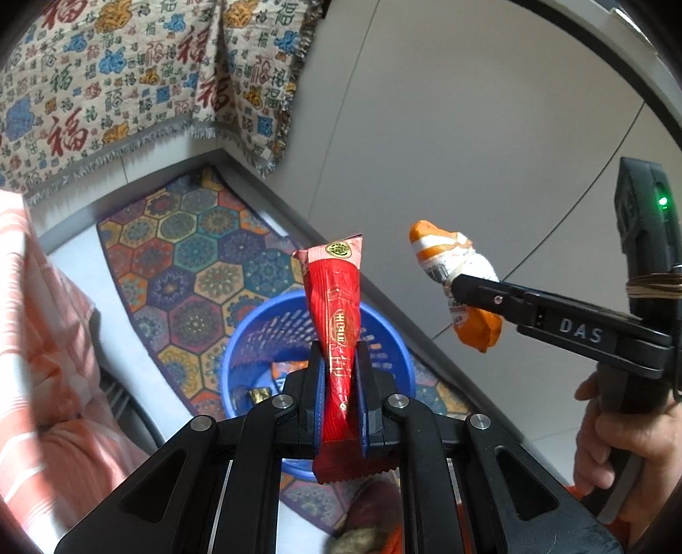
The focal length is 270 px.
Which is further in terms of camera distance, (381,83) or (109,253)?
(109,253)

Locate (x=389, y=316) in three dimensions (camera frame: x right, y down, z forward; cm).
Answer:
(11.4, 9.3, 61.7)

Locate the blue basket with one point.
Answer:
(249, 341)

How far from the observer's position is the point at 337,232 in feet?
1.962

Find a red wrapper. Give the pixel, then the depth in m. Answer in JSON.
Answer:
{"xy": [338, 306], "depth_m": 0.118}

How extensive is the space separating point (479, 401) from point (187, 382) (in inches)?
25.61

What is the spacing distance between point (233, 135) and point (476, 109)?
2.056 ft

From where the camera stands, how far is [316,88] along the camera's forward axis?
0.422 meters

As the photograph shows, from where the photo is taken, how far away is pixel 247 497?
0.132 feet

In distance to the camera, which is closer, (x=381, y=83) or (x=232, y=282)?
(x=381, y=83)

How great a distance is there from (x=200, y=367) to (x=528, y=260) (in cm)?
62.0

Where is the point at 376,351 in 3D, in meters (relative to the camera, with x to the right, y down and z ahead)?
(0.055, 0.115, 0.396)

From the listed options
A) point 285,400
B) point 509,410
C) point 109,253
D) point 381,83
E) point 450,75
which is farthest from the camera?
point 109,253

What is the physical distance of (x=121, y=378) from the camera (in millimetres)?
375

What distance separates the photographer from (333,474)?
0.080 m

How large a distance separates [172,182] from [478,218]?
0.881 m

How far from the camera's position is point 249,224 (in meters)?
0.717

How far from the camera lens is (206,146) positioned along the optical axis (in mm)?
713

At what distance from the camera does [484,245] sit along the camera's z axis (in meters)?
0.369
